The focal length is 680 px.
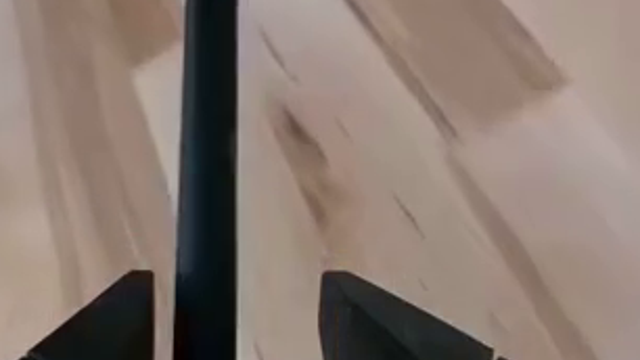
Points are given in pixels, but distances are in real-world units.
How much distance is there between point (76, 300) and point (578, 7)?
0.199m

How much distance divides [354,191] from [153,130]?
0.090m

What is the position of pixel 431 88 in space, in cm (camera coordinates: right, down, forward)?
(3.6, -3.0, 23.8)

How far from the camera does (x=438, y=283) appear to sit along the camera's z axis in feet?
0.687

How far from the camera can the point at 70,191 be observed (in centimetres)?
26.7

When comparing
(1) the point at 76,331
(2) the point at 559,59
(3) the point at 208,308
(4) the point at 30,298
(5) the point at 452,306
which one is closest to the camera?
(1) the point at 76,331

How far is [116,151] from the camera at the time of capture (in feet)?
0.881

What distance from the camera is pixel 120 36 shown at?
0.973ft

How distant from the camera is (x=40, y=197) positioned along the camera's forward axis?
0.270 meters

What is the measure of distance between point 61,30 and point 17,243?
0.363 ft

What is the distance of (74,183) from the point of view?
0.268 meters

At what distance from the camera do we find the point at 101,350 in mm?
72

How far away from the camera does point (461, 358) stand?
0.079 metres

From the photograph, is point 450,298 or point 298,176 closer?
point 450,298

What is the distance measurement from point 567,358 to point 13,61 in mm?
268

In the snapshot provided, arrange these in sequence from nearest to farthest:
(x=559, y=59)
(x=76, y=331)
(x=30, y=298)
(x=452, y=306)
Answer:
1. (x=76, y=331)
2. (x=452, y=306)
3. (x=559, y=59)
4. (x=30, y=298)

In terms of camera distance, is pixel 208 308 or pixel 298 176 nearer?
pixel 208 308

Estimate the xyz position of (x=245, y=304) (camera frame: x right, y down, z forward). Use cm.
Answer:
(-2.5, 4.1, 22.3)

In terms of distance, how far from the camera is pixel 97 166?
268 millimetres

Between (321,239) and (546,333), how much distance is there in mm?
71

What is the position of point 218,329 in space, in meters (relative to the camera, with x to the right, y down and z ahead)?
(-0.016, 0.023, 0.102)

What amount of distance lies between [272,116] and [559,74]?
94mm

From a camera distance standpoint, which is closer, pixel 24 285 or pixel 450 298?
pixel 450 298
